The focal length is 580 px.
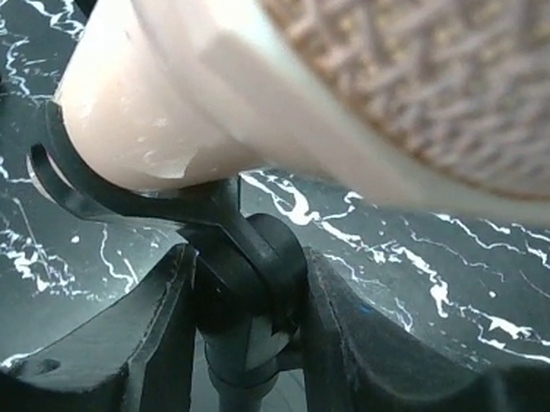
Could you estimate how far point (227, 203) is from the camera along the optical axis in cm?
11.3

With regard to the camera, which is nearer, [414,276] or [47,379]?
[47,379]

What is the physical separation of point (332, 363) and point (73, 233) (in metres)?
0.335

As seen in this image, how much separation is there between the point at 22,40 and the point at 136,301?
0.489 metres

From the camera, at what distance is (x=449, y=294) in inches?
13.36

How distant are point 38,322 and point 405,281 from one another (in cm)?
22.2

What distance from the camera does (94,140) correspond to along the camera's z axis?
0.095 metres

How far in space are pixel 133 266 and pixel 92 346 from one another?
28.7cm

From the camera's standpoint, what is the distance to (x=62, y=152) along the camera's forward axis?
0.334 feet

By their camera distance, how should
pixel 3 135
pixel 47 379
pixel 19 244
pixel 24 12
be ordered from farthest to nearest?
pixel 24 12 > pixel 3 135 > pixel 19 244 > pixel 47 379

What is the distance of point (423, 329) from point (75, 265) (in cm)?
21.7

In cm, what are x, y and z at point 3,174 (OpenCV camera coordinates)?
(-20.0, -2.3, 41.3)

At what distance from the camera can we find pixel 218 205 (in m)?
0.111

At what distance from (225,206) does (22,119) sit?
15.46 inches

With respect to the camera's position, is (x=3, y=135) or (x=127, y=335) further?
(x=3, y=135)

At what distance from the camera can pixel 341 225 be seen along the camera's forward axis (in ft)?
1.221

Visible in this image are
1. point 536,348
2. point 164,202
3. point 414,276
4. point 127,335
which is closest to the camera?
point 127,335

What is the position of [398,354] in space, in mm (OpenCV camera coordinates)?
(17, 21, 81)

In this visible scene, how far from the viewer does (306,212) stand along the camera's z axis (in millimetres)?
379

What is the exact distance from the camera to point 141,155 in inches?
3.63

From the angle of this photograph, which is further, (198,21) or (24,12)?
(24,12)

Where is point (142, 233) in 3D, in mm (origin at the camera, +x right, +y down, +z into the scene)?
(-87, 18, 375)

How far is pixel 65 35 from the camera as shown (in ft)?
1.676
